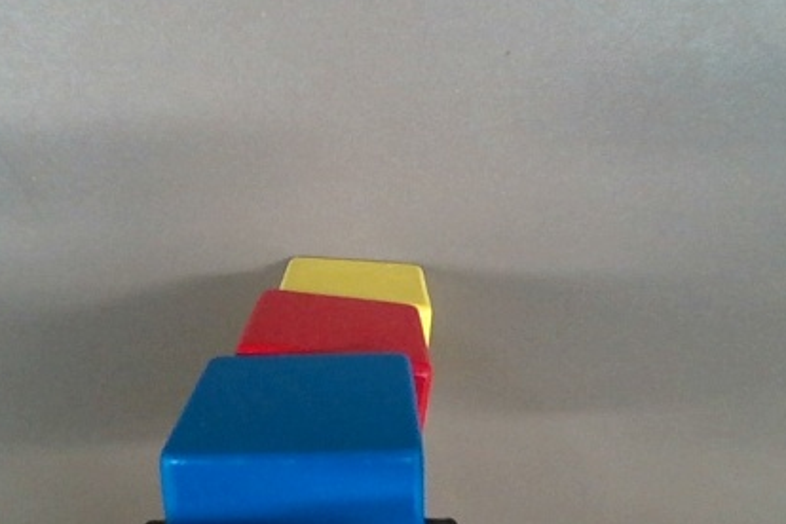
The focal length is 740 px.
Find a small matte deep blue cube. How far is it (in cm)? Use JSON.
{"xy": [299, 505], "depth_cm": 14.0}
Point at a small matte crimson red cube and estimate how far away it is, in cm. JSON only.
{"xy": [338, 346], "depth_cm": 19.5}
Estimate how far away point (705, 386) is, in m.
0.286
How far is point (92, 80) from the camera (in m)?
0.256
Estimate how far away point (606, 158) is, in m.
0.260
